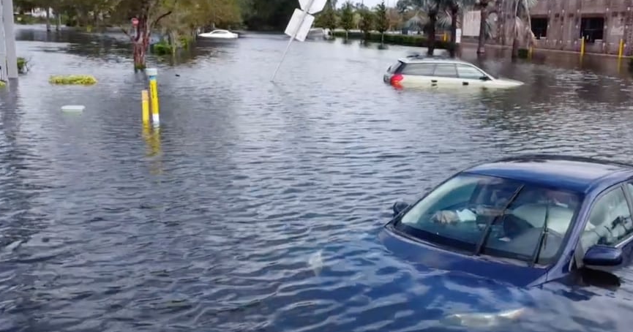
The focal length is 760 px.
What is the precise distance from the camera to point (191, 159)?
1277 centimetres

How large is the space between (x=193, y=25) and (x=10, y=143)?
4646 centimetres

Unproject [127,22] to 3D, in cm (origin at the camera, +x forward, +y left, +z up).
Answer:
(3601, 884, 675)

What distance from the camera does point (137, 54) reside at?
32053 mm

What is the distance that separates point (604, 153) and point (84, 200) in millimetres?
9242

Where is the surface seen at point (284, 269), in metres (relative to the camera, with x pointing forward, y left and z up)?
(7.29, 0.31, -0.99)

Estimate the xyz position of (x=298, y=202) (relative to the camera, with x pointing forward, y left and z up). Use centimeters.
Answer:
(992, 24, -48)

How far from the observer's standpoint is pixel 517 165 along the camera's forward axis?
7.06m

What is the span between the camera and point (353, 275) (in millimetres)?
6890

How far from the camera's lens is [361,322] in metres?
5.93

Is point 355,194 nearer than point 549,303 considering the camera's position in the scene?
No

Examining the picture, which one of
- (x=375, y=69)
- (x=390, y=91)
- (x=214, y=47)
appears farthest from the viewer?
(x=214, y=47)

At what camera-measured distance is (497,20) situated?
238 feet

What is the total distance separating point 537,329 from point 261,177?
649cm

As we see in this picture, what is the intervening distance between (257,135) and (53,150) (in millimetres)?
3929

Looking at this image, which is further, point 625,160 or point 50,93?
point 50,93

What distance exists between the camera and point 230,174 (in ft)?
38.3

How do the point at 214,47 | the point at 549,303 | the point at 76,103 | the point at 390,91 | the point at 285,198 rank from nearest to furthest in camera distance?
the point at 549,303 < the point at 285,198 < the point at 76,103 < the point at 390,91 < the point at 214,47

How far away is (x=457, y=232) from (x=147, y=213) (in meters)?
4.35

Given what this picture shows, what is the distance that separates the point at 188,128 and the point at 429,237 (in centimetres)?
1036

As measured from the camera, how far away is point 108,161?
1251 centimetres

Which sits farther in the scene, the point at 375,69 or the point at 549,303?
the point at 375,69

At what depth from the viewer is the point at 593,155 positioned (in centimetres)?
1364
